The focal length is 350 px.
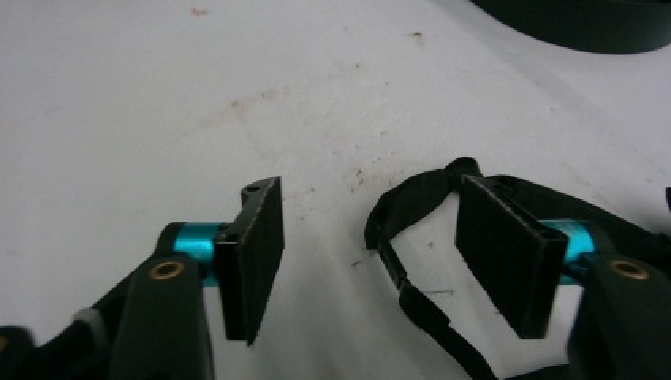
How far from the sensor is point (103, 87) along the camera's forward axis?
0.173 m

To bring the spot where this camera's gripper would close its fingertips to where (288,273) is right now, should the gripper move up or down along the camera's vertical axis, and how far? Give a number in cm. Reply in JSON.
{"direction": "down", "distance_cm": 2.3}

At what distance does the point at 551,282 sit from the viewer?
0.220 feet

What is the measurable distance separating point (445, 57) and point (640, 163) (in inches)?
4.26

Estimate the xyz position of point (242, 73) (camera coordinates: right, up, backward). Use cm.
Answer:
(-4.9, 6.2, -18.3)

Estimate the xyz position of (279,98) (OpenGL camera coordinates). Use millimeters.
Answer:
(-28, 45, -173)

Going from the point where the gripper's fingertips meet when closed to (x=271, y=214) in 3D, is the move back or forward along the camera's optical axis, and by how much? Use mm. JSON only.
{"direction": "back", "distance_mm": 25}

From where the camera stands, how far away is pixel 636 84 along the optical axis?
19.1cm

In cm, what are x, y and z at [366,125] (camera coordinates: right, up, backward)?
(1.5, 3.0, -16.4)

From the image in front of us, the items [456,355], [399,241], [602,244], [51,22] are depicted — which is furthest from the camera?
[51,22]

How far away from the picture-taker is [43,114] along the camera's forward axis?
161 millimetres

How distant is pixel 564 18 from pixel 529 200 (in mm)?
146

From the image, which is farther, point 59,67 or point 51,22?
point 51,22

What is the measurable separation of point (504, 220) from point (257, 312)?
0.192 feet

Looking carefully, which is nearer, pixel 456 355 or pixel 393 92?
pixel 456 355

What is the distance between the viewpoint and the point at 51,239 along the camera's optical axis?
0.411 feet

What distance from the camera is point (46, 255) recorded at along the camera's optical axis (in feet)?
0.400

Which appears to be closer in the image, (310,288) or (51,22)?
(310,288)

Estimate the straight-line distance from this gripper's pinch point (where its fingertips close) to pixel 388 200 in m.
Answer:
0.017

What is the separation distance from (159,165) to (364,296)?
0.101 meters

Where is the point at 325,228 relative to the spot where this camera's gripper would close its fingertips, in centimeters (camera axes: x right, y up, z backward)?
(-1.3, -0.9, -2.0)

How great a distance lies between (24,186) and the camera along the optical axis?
0.138 metres

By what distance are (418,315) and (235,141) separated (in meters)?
0.105

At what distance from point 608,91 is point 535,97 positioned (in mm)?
44

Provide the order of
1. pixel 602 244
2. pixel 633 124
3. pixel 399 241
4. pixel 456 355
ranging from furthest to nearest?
pixel 633 124, pixel 399 241, pixel 456 355, pixel 602 244

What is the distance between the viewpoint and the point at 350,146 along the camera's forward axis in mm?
156

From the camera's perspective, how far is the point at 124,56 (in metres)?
0.188
